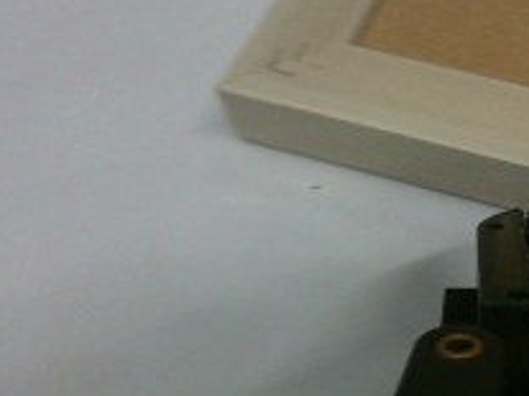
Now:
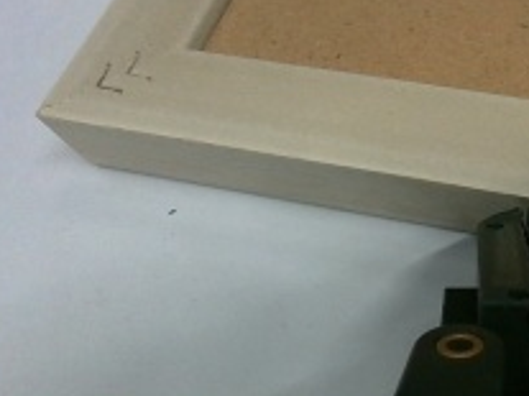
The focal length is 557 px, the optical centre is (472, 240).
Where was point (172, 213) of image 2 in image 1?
[314, 189]
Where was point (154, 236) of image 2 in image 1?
[292, 208]
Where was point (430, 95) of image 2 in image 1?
out of view
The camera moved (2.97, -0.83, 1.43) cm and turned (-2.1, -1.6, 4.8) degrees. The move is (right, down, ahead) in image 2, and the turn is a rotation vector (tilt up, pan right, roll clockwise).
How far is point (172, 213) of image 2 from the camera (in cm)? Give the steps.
In image 1: (314, 189)
Lens distortion: small
Without the rotation = (314, 189) rotated by (2.1, 1.6, -4.8) degrees = (326, 182)
Parallax in x = 326 − 172 = 154 px
Pixels from centre = 326 − 472 = -146 px
Depth = (focal length × move right − pixels from centre × move ahead) / parallax = (557 × 2.97 − (-146) × 1.43) / 154 = (1654.29 − (-208.78)) / 154 = 1863.07 / 154 = 12.1 cm
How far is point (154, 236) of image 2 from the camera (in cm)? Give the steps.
In image 1: (292, 208)
Lens distortion: small
Without the rotation = (292, 208) rotated by (2.1, 1.6, -4.8) degrees = (306, 202)
Parallax in x = 306 − 154 = 152 px
Pixels from centre = 306 − 472 = -166 px
Depth = (focal length × move right − pixels from centre × move ahead) / parallax = (557 × 2.97 − (-166) × 1.43) / 152 = (1654.29 − (-237.38)) / 152 = 1891.67 / 152 = 12.4 cm
